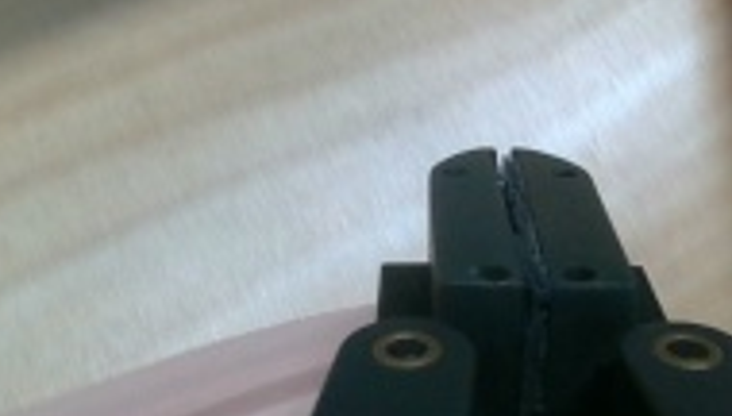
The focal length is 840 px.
1. Estimate how far the spot at pixel (233, 109) lies from the spot at pixel (109, 186) in the physical scene. In inches, please. Round it. Format: JSON
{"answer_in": 1}
2. The spot at pixel (144, 310) vs the spot at pixel (487, 325), which is nearer the lens? Format: JSON
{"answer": "spot at pixel (487, 325)"}
3. Would you say the spot at pixel (418, 102) lies more than 3 inches from where the camera is? Format: JSON
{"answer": true}
